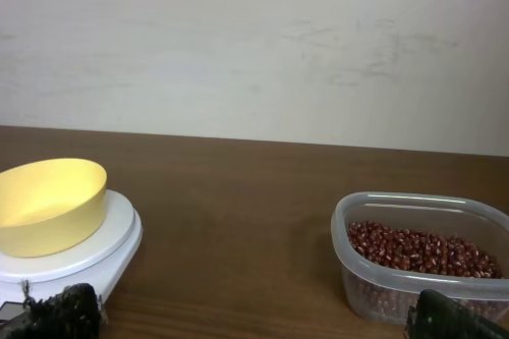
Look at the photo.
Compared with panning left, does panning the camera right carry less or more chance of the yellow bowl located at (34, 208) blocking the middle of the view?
less

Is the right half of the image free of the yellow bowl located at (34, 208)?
yes

